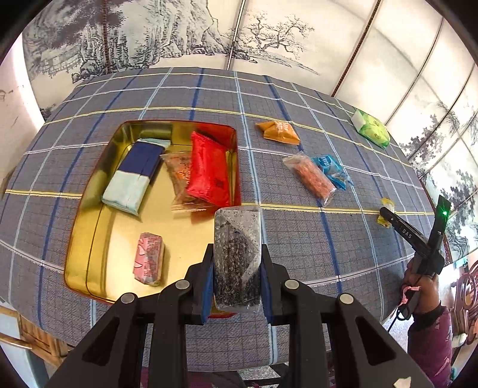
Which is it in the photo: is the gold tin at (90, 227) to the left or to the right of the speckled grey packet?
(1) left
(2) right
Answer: (1)
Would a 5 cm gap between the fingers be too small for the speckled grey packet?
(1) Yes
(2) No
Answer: (2)
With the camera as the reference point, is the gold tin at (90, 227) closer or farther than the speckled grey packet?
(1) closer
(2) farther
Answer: (2)
